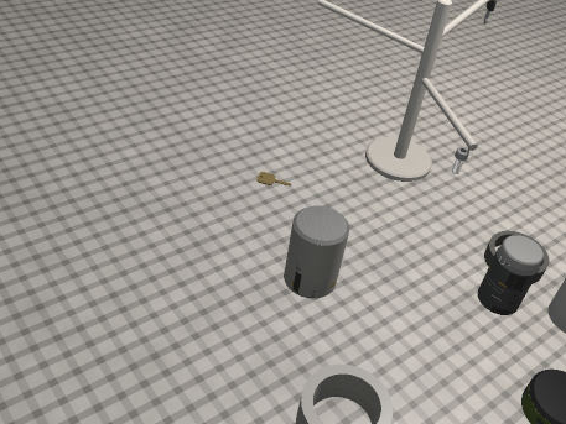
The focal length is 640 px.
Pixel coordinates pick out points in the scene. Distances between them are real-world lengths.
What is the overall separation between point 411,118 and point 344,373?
49.6cm

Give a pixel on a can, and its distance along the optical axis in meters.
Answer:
[560,406], 0.738 meters

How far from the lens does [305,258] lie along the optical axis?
0.817 metres

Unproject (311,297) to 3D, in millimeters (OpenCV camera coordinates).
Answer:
(39, 115, 860)

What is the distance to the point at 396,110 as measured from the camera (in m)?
1.256

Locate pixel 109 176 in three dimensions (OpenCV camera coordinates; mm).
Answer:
(-269, -56, 1009)

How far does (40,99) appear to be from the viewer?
114.0 centimetres

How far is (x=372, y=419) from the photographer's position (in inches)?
28.80

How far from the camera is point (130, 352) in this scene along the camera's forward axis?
77.2 centimetres

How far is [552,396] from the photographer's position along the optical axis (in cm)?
74.7

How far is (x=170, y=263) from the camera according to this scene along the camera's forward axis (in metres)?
0.886

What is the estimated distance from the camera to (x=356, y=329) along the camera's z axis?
2.741 feet

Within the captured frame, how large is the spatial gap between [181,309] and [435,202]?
1.536 feet
